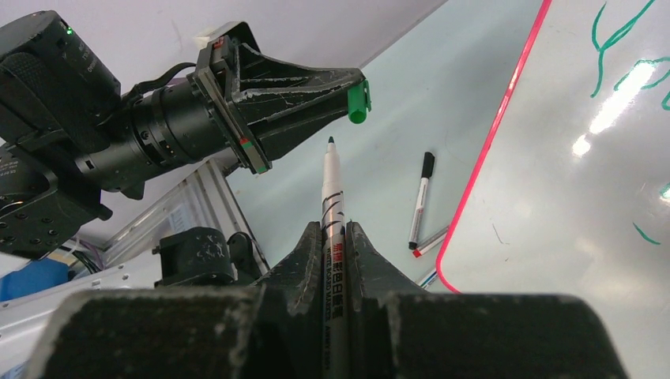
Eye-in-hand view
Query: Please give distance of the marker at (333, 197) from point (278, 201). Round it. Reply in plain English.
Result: The direct distance between the marker at (333, 197) and point (278, 201) works out to 42 cm.
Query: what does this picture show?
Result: a gripper holds a marker upright near a white board with green scribbles, while another black robot gripper reaches in from the left.
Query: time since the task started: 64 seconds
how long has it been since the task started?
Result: it's been 64 seconds since the task started.
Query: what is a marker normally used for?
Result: it's used for writing or drawing on a surface.
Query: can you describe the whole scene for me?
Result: a black gripper at the bottom holds a white marker pointing up, and a second black robot arm with a gripper comes in from the left with something green at its fingertips. more markers lie on the pale surface behind them. on the right is a white board with a pinkish-red edge and some green marks on it.
